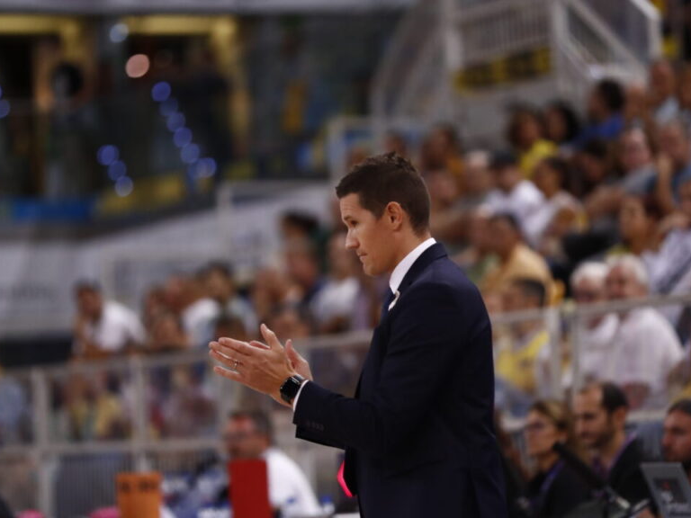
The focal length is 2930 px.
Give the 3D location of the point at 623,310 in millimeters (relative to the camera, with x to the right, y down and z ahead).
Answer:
(1326, 247, 13985)

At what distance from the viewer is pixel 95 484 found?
2043 centimetres

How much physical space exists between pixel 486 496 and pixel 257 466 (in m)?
3.66

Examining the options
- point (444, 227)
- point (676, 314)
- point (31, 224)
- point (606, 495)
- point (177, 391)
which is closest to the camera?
point (606, 495)

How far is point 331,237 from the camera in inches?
1027

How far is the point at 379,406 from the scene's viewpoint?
7046 mm

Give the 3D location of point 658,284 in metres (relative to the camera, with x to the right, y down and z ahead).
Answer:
(1.78, 0.15, 16.64)

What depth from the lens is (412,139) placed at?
1162 inches

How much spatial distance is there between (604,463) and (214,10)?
33799 millimetres

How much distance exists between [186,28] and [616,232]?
93.6 ft

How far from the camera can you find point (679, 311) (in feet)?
44.1

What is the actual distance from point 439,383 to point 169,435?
12.6 meters

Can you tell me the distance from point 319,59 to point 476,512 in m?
24.2

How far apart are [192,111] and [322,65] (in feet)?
7.65

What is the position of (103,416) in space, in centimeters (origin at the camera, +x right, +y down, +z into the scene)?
(-174, 113, 2099)

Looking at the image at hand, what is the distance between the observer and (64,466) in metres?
21.5

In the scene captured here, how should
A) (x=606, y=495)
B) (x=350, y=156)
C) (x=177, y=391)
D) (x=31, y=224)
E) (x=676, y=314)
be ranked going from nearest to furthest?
1. (x=606, y=495)
2. (x=676, y=314)
3. (x=177, y=391)
4. (x=350, y=156)
5. (x=31, y=224)

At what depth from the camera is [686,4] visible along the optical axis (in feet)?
81.9

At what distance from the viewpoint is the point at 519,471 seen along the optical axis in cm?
1362

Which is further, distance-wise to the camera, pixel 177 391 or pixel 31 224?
pixel 31 224

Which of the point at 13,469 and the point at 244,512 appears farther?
the point at 13,469

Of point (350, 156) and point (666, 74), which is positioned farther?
point (350, 156)

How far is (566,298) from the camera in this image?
19.0m
